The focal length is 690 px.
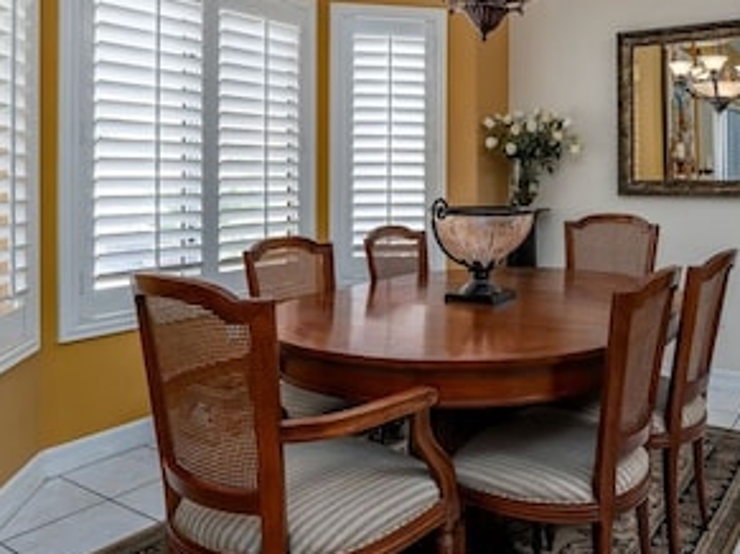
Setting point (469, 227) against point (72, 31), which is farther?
point (72, 31)

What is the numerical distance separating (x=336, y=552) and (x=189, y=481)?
14.5 inches

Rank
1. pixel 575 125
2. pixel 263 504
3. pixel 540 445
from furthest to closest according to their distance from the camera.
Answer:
pixel 575 125 → pixel 540 445 → pixel 263 504

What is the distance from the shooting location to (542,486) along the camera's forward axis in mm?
1755

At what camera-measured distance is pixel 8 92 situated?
2.64 m

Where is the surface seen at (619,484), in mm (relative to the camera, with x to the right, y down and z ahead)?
(652, 527, 1789)

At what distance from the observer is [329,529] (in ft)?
5.33

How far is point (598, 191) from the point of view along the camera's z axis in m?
4.23

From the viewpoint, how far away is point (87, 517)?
289 cm

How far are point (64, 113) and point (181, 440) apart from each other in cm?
191

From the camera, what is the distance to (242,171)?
3.69 m

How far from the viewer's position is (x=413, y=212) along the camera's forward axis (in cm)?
424

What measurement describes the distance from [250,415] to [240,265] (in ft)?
7.63

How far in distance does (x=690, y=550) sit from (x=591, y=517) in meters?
0.81

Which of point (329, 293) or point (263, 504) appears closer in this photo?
point (263, 504)

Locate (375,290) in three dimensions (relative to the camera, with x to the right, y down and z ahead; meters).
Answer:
(0.04, 0.04, 2.70)

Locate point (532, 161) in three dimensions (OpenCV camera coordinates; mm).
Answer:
(1054, -744, 4258)

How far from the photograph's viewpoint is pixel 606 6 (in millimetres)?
4006

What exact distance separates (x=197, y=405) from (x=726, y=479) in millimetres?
2197

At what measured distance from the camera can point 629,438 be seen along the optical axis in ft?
5.85

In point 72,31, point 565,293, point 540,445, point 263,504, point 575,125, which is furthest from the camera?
point 575,125

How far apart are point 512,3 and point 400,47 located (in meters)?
1.63

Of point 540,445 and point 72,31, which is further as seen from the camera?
point 72,31
